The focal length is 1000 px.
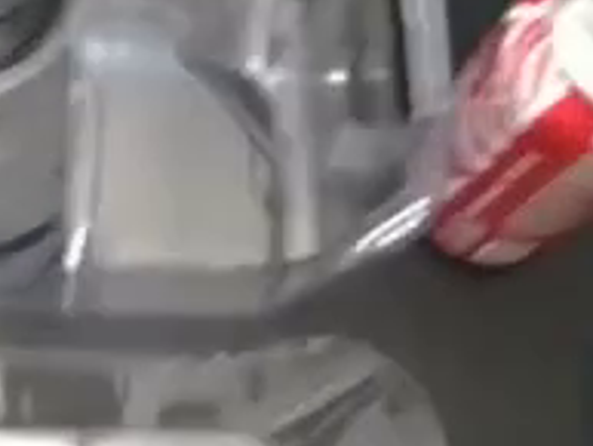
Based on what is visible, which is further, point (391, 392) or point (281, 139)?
point (281, 139)

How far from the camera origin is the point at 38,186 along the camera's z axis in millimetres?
270

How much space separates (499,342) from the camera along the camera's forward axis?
15.12 inches

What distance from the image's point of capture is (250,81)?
39.7 cm

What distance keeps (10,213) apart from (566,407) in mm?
219

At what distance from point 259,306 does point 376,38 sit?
0.10m

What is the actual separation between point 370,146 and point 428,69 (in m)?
0.04

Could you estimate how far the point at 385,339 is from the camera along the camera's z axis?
1.229 ft

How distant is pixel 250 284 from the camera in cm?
36.9

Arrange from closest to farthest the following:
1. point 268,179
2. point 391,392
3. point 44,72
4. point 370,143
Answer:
point 44,72 < point 391,392 < point 370,143 < point 268,179

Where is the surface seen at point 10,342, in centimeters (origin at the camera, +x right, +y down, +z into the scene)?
(-10.1, 4.2, 34.2)

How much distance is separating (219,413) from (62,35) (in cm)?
17.6

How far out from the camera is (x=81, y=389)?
1.125 feet

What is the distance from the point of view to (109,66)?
385 mm

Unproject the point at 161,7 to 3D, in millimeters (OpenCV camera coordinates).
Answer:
(-55, -87, 399)

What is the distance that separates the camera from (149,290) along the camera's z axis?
360 mm

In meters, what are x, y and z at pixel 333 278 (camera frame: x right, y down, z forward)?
(0.012, 0.021, 0.379)

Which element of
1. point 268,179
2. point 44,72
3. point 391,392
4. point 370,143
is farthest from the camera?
point 268,179

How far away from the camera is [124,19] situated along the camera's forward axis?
15.49 inches

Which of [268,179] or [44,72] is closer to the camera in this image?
[44,72]

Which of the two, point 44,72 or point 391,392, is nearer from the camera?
point 44,72

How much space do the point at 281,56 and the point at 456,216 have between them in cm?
10.1

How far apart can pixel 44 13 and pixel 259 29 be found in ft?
0.65
